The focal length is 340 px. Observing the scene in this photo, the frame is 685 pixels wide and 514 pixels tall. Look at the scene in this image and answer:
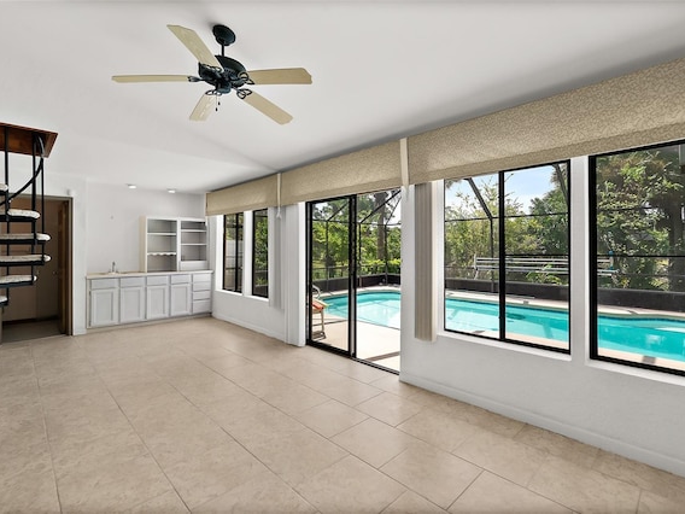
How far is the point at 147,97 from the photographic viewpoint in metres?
3.83

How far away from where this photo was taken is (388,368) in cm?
403

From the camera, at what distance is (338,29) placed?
2.38 m

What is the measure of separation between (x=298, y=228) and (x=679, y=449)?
4.39 m

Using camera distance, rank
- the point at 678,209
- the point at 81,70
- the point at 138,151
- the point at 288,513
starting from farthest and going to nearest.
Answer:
the point at 138,151
the point at 81,70
the point at 678,209
the point at 288,513

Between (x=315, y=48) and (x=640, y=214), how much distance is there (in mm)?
3029

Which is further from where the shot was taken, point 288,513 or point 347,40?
point 347,40

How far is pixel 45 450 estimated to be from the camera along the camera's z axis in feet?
8.25

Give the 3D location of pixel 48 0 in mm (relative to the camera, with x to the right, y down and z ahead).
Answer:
(-2187, -1917, 2645)

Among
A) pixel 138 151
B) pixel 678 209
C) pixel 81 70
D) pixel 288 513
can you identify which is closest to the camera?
pixel 288 513

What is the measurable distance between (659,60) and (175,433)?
4.29 m

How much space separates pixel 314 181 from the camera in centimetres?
456

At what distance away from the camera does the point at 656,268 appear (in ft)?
8.73

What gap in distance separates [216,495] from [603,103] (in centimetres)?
350

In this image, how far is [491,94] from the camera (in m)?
2.68

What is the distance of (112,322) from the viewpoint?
6043 millimetres

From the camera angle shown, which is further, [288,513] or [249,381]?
[249,381]

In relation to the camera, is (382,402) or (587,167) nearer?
(587,167)

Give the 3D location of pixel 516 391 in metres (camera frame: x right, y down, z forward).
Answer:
(1.46, 1.12, 2.75)

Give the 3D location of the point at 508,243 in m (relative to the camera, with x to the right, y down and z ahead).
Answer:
(1.54, -0.13, 3.05)

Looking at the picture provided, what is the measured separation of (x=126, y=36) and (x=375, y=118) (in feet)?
7.23

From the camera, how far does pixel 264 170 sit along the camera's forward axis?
17.5ft

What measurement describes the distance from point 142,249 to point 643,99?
741 cm
